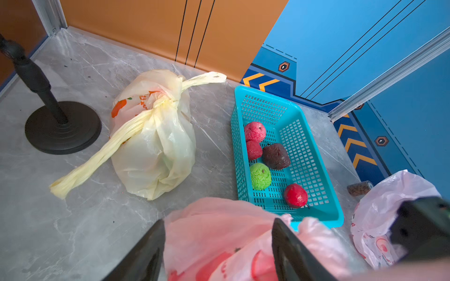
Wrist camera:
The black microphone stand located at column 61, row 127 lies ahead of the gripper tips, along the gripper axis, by 222 mm.
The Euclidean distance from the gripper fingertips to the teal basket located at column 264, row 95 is 447 mm.
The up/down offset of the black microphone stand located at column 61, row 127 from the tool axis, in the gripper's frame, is 35 mm down.
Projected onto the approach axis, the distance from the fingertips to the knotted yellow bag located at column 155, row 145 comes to 173 mm.
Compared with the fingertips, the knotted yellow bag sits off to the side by 111 mm left.
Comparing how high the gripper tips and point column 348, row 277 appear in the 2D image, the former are higher.
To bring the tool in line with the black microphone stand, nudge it left.
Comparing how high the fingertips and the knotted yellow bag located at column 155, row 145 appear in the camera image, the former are lower.
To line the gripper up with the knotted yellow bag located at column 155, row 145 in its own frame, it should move 111 mm left and 45 mm down.
